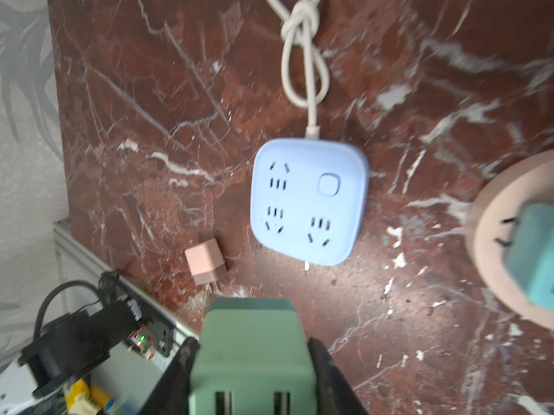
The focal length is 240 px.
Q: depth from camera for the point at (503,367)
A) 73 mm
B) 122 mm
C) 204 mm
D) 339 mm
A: C) 204 mm
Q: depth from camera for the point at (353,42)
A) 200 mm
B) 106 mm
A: A) 200 mm
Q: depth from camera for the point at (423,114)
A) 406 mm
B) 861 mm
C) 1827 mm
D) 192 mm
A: D) 192 mm
